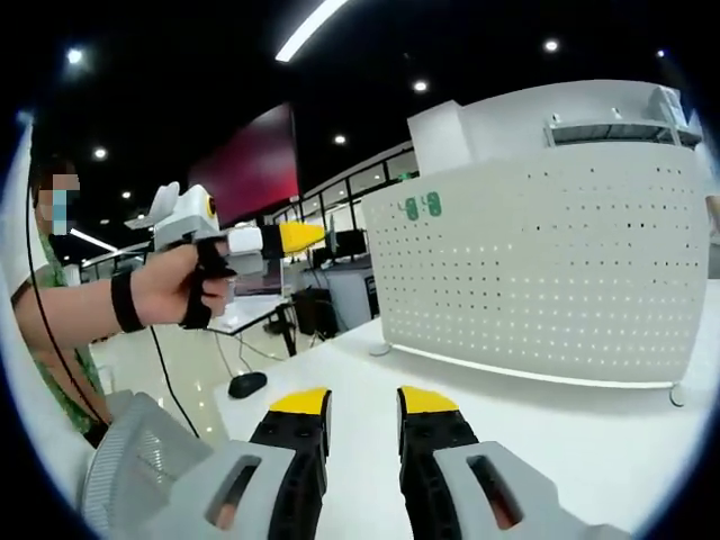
the point at x=243, y=344 depth estimate (inches) = 106.9
shallower of the point at x=241, y=367 and the point at x=532, y=201 = point at x=532, y=201
the point at x=556, y=246 camera distance (inches) = 10.2
the point at x=225, y=165 distance to camera (inches) = 27.0
depth of the point at x=466, y=183 (inches) = 13.5
